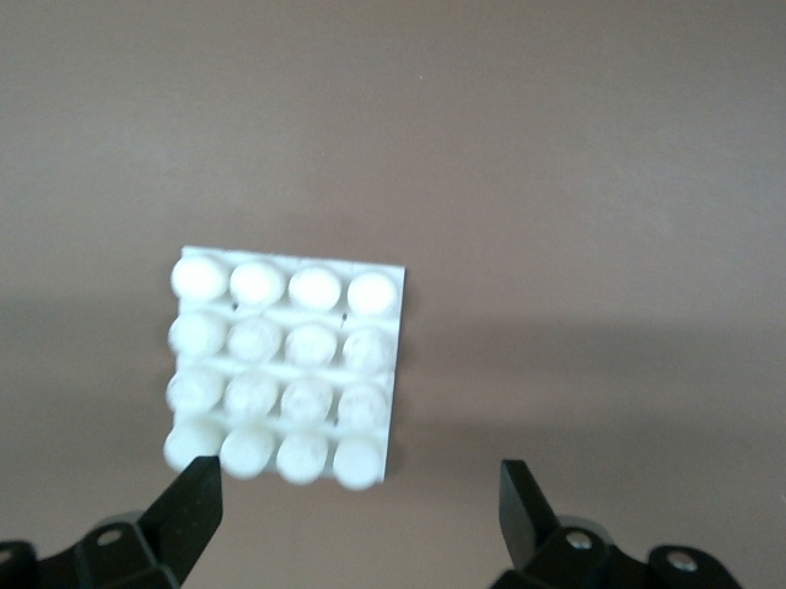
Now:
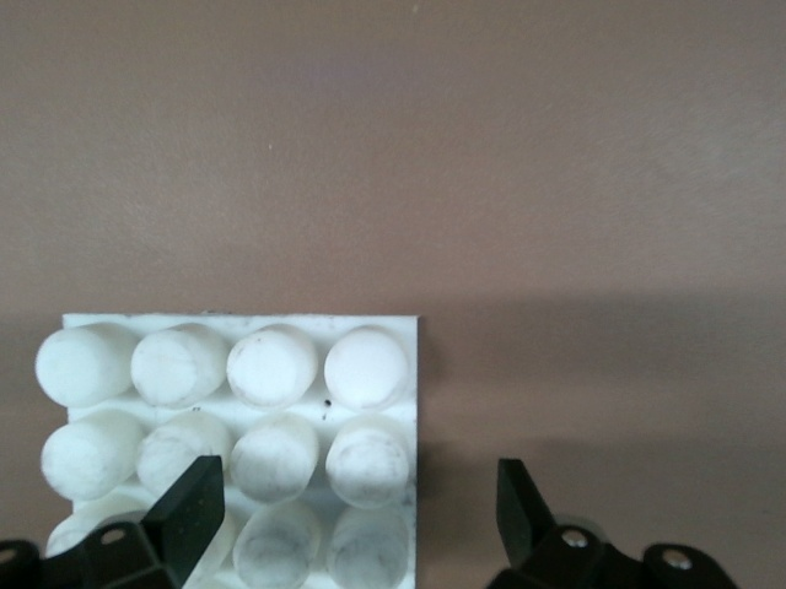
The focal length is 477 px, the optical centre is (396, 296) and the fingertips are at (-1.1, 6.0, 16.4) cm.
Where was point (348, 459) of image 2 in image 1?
[356, 346]
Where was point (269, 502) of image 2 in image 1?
[306, 370]
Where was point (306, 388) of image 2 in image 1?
[334, 303]
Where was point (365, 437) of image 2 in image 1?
[367, 334]
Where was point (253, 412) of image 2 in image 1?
[299, 318]
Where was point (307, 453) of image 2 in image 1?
[331, 343]
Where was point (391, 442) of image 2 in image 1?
[383, 339]
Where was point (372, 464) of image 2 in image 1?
[371, 352]
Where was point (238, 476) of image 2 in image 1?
[290, 353]
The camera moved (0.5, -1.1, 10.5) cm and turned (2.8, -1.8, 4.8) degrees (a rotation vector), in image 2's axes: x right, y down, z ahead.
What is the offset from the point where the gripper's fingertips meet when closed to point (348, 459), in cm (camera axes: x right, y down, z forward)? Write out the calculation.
In image 1: (356, 346)
Lens distortion: small
With the camera's turn undone = (356, 346) rotated by (-2.8, 1.8, -4.8) degrees = (376, 372)
Disparity in y = 372 - 459 = -87 px
Pixels from centre = 372 - 296 = 76 px
Depth = (focal length · move down - pixels from centre · move ahead) / disparity = (477 · (-1.1) - 76 · 10.5) / (-87) = (-524.7 - 798) / (-87) = -1322.7 / (-87) = 15.2 cm
Right of the camera = (x - centre x) · depth / focal length = (348 - 396) · 15.2 / 477 = -1.5 cm
Down from the camera = (y - centre y) · depth / focal length = (459 - 296) · 15.2 / 477 = 5.2 cm
From the fingertips = (right, down, depth) - fingertips = (-1.5, 5.2, 15.2) - (-1.1, 6.0, 16.4) = (-0.4, -0.8, -1.2) cm
Would closing now pinch that exact spot? yes
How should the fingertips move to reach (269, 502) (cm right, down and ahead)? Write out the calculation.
In image 1: (306, 370)
Lens distortion: small
With the camera's turn undone = (306, 370) rotated by (-2.8, 1.8, -4.8) degrees = (328, 400)
Disparity in y = 400 - 502 = -102 px
Pixels from centre = 400 - 296 = 104 px
Depth = (focal length · move down - pixels from centre · move ahead) / disparity = (477 · (-1.1) - 104 · 10.5) / (-102) = (-524.7 - 1092) / (-102) = -1616.7 / (-102) = 15.8 cm
Right of the camera = (x - centre x) · depth / focal length = (269 - 396) · 15.8 / 477 = -4.2 cm
Down from the camera = (y - centre y) · depth / focal length = (502 - 296) · 15.8 / 477 = 6.8 cm
From the fingertips = (right, down, depth) - fingertips = (-4.2, 6.8, 15.8) - (-1.1, 6.0, 16.4) = (-3.1, 0.8, -0.6) cm
Would closing now pinch that exact spot? maybe
